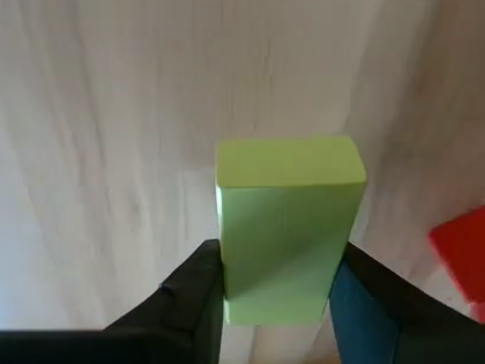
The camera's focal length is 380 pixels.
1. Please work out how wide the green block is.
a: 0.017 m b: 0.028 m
b
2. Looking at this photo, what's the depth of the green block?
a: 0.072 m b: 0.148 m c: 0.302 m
a
